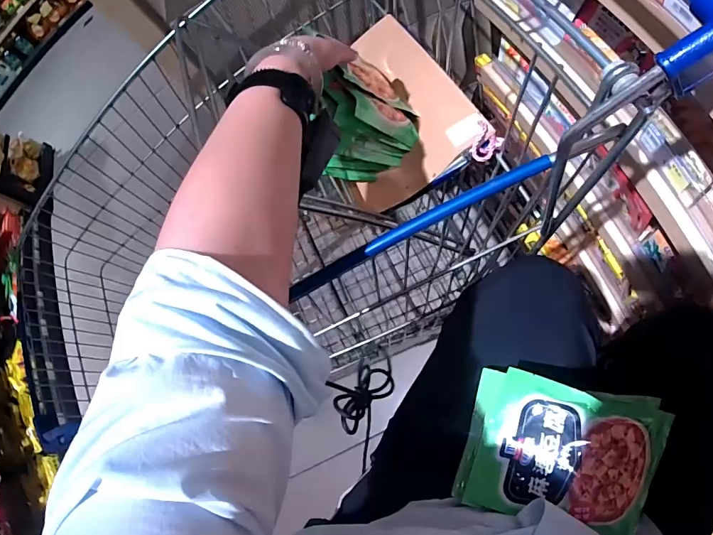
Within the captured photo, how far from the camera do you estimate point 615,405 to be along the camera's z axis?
28.7 centimetres

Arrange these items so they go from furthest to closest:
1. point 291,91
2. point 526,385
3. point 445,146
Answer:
point 445,146
point 526,385
point 291,91

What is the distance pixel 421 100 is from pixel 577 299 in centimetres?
28.3

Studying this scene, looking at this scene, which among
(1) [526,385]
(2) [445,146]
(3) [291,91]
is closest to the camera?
(3) [291,91]

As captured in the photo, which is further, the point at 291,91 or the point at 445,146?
the point at 445,146

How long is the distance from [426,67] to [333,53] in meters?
0.160

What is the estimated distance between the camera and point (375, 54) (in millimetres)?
535

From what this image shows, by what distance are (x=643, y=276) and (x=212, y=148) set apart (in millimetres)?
612

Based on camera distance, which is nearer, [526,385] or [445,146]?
[526,385]

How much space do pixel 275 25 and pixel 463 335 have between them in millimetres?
541

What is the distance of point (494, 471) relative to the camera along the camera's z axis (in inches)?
12.30

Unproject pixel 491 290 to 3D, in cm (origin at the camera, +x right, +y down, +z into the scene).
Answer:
(13.5, 2.2, 42.1)

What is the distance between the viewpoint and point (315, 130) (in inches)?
13.16

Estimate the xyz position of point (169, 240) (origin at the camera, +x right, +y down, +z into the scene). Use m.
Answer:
(-0.093, -0.016, 0.202)

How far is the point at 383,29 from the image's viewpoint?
1.728ft

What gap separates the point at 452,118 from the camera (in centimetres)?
45.2

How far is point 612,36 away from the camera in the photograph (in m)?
0.410

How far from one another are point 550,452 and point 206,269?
0.933 feet

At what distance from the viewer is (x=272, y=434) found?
0.178m

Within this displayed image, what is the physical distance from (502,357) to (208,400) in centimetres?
29.3

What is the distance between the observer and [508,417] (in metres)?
0.319

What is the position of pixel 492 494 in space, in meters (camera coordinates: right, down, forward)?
(0.107, 0.183, 0.306)
